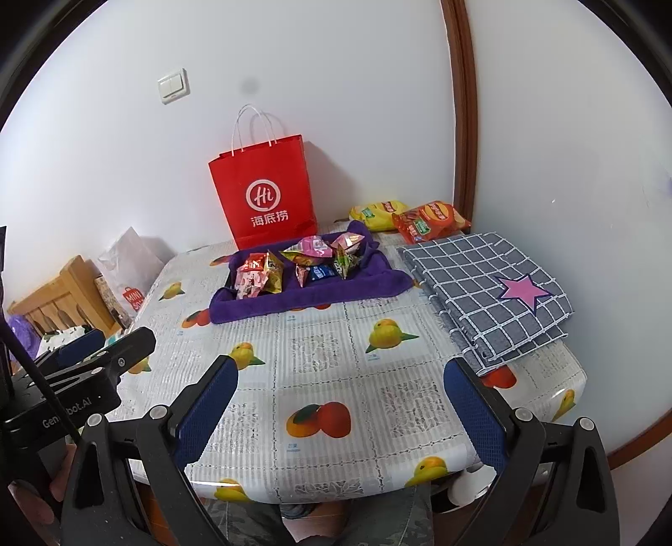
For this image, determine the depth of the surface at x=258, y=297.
around 46.5 cm
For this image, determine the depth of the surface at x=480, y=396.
around 8.1 cm
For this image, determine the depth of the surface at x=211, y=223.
around 72.7 cm
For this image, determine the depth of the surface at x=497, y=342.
around 32.4 cm
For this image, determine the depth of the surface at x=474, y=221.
around 76.5 cm
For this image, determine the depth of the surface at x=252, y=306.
around 46.7 cm
